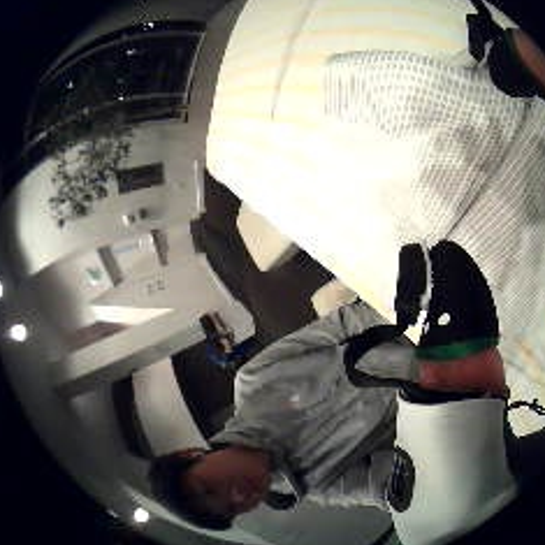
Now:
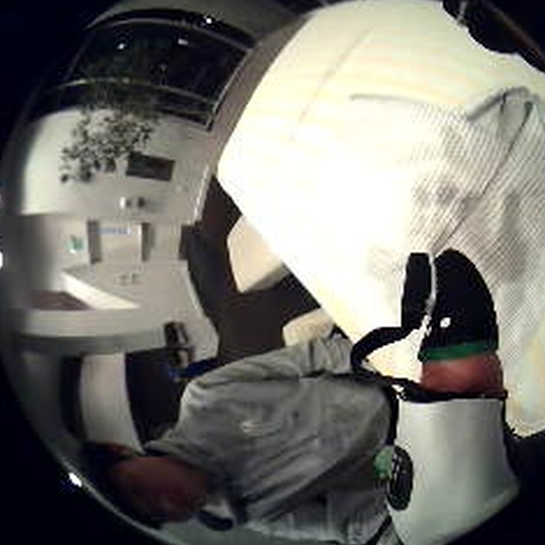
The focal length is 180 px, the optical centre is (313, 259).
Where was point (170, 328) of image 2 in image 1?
[206, 319]
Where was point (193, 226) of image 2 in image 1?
[199, 218]
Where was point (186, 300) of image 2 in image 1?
[214, 289]
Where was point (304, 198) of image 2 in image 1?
[301, 175]
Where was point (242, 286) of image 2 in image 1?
[262, 265]
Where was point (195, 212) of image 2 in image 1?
[198, 204]
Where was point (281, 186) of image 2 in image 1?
[274, 167]
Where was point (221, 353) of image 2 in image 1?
[259, 332]
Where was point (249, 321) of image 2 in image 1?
[277, 295]
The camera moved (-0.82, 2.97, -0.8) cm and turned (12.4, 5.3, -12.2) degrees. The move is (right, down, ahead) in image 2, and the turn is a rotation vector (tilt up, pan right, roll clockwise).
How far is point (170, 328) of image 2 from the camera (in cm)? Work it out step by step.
Same point in image 1: (206, 319)
Lens distortion: too large to triangulate
Estimated depth ≈ 186.8 cm
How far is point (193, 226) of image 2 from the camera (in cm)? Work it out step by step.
Same point in image 1: (199, 218)
Lens distortion: too large to triangulate
Estimated depth ≈ 270.3 cm
